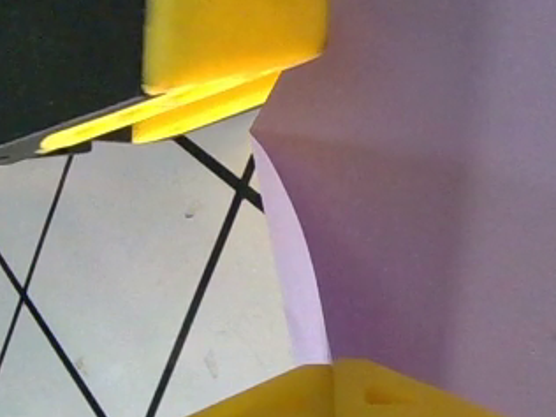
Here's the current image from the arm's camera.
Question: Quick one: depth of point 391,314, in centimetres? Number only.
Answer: 16.1

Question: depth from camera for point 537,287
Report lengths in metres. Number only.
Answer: 0.137

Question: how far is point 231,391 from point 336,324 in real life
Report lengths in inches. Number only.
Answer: 1.9

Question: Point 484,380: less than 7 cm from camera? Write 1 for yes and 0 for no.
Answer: 0

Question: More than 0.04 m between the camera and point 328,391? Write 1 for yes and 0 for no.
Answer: 1

